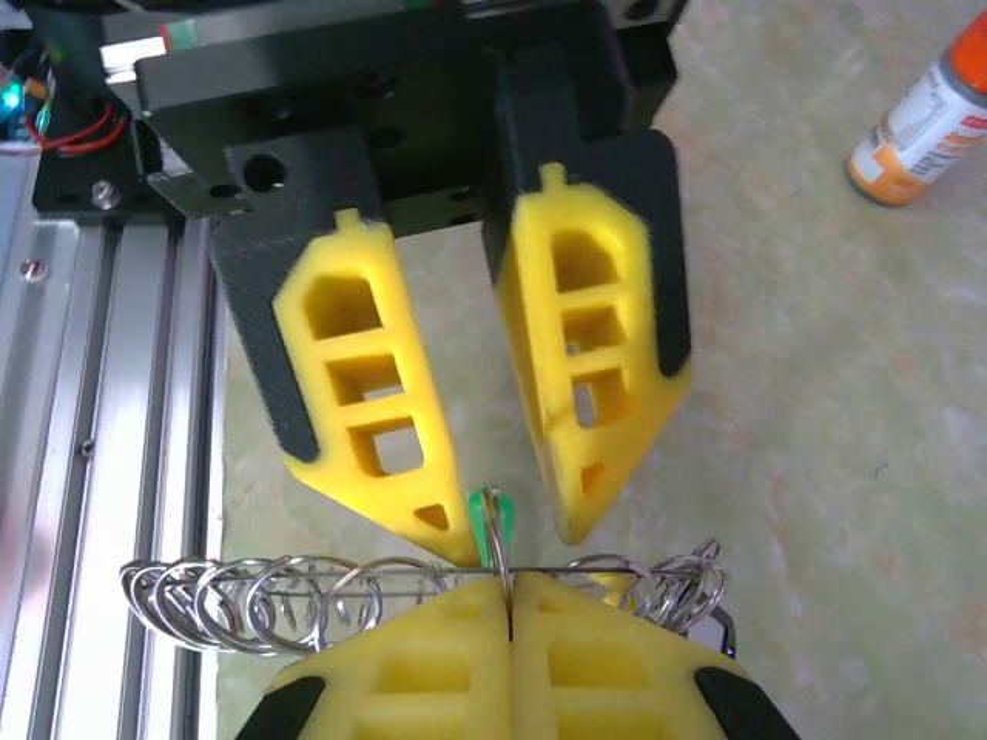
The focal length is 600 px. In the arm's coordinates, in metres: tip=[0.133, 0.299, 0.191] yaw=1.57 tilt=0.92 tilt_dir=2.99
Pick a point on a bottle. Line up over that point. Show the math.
Bottle: pixel (922, 117)
Where the gripper would land: (432, 650)
Error right in the picture ≈ 0.280 m
Error up in the picture ≈ 0.282 m
Picture right, in the arm's axes = (cos(yaw), sin(yaw)) = (cos(1.57), sin(1.57)) = (0.001, 1.000)
Picture up, in the arm's axes = (-sin(yaw), cos(yaw)) = (-1.000, 0.001)
Move = error right × picture right + error up × picture up = 0.280 × (0.001, 1.000) + 0.282 × (-1.000, 0.001) = (-0.282, 0.280) m
Target = tip + move = (0.133, 0.299) + (-0.282, 0.280) = (-0.149, 0.579) m
Distance to move = √((-0.282)² + 0.280²) = 0.397 m
Lined up to begin with (within 0.02 m)? 0.397 ≥ 0.02, so no
